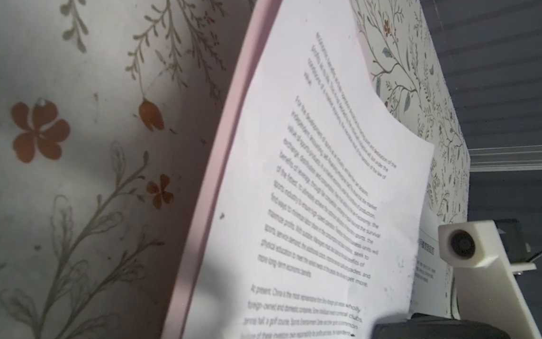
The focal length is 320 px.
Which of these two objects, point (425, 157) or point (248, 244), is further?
point (425, 157)

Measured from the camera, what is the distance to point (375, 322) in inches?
9.94

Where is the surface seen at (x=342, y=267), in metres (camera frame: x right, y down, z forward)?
(0.041, 0.056, 0.203)

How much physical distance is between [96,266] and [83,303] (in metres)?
0.011

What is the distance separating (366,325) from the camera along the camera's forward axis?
0.241 meters

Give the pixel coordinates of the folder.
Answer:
[212,180]

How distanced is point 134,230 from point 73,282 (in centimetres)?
2.5

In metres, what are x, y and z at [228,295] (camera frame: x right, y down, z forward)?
(-0.015, 0.041, 0.107)

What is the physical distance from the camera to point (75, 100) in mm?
88

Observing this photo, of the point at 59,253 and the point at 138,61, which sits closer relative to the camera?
the point at 59,253

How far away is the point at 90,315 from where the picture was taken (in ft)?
0.292

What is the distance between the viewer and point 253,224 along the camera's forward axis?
11.7 centimetres

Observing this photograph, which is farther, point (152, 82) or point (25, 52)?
point (152, 82)

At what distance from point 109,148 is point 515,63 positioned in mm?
667

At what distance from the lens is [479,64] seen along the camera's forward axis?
0.609 m

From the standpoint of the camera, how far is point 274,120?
125mm

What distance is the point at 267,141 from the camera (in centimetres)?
12.2
